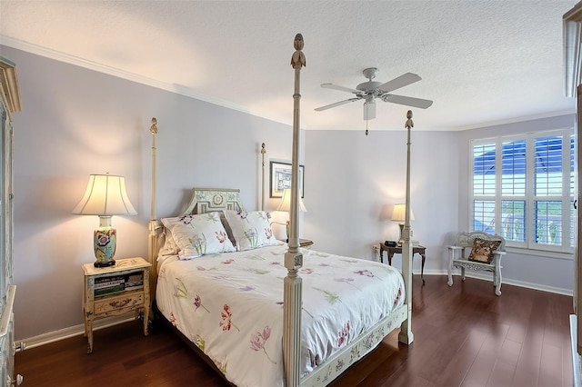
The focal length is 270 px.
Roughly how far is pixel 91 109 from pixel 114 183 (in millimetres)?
802

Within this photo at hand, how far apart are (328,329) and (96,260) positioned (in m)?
2.20

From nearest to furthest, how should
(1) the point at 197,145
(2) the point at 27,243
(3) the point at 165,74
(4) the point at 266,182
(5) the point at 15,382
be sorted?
(5) the point at 15,382, (2) the point at 27,243, (3) the point at 165,74, (1) the point at 197,145, (4) the point at 266,182

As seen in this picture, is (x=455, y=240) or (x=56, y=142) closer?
(x=56, y=142)

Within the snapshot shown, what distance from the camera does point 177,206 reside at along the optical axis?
3.13m

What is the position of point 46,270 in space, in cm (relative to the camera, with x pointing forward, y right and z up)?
(235, -216, -68)

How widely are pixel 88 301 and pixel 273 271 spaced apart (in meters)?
1.53

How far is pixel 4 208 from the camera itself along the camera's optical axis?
1291 millimetres

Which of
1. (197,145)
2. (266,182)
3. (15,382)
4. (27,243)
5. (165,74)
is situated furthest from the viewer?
(266,182)

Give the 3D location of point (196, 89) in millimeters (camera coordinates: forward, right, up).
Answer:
(3174, -1127, 1247)

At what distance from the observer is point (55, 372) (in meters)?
1.94

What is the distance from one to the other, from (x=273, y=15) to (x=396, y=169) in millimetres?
3602

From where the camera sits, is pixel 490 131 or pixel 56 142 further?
pixel 490 131

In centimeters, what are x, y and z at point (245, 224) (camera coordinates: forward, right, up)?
(314, -54, -37)

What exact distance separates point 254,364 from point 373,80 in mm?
2689

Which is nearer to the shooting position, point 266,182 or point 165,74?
point 165,74

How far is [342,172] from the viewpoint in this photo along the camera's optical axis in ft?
15.6

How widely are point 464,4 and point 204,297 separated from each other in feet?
8.69

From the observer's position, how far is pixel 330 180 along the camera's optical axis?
4750mm

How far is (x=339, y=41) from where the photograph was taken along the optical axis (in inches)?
83.6

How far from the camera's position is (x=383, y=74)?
105 inches

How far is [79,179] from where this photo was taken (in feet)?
8.21

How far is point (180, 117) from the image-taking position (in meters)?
3.15
